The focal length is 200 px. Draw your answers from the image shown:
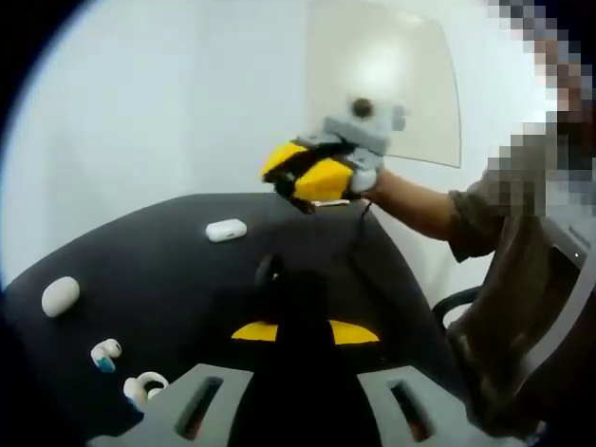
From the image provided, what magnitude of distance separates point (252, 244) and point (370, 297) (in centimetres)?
16.4

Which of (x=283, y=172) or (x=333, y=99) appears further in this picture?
(x=333, y=99)

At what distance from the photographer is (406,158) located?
59.8 centimetres

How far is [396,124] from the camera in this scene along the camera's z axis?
182 millimetres

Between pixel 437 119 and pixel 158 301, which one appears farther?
pixel 437 119

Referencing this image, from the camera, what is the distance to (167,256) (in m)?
0.217

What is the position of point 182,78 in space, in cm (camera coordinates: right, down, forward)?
(-46.8, -58.2, 54.6)

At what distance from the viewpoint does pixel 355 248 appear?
9.70 inches

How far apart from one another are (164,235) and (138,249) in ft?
0.193

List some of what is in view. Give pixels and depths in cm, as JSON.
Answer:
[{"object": "table", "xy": [167, 270], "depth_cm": 18.7}]

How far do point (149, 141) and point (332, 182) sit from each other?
686 mm

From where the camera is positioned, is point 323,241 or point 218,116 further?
point 218,116

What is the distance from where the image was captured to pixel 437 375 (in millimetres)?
69

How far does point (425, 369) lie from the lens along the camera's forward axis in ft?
0.248

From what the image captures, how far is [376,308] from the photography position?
0.451 ft

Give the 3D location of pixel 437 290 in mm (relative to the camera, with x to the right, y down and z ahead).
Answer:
(617, 298, 702)

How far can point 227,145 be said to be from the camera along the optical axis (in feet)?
2.185

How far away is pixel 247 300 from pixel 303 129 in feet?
1.983
